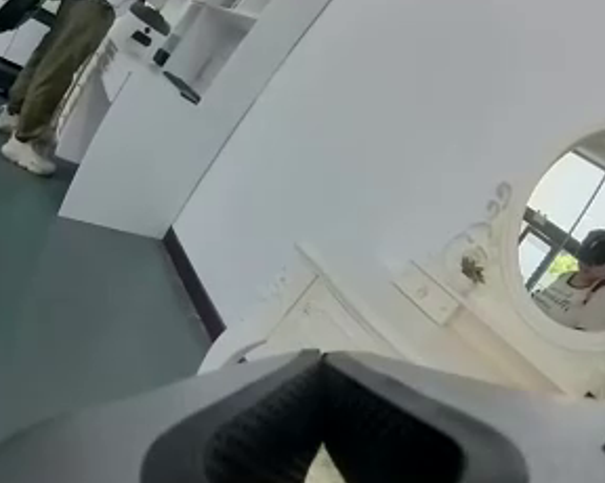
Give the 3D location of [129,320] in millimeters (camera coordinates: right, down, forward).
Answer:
(-669, 317, 1152)

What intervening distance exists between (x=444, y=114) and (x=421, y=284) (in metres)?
0.58

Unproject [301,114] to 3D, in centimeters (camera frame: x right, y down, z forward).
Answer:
(-0.8, -56.0, 131.7)

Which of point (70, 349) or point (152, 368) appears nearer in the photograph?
point (70, 349)

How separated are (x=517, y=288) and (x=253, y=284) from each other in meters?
0.96

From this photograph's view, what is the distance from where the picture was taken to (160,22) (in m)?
2.02

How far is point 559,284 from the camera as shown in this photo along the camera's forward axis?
0.70m

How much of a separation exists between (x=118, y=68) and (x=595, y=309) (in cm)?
194.6

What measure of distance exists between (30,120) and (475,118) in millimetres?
1927

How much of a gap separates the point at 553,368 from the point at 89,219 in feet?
6.13

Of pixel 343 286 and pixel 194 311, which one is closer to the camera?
pixel 343 286

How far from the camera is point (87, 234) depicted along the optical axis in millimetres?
1342

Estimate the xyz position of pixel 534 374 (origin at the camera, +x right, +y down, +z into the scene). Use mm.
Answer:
(543, 334, 631)

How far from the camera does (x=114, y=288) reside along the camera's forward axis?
1222 mm

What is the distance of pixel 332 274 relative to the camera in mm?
602

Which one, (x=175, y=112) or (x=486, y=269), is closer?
(x=486, y=269)

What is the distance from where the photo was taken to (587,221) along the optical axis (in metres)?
0.68

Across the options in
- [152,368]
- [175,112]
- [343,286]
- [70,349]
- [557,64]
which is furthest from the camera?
[175,112]

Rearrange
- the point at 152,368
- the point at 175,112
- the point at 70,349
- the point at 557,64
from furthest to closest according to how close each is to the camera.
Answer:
the point at 175,112 → the point at 152,368 → the point at 70,349 → the point at 557,64

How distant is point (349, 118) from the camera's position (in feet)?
3.80

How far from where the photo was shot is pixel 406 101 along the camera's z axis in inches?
40.10

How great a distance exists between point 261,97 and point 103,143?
787 millimetres

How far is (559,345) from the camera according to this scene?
652 millimetres
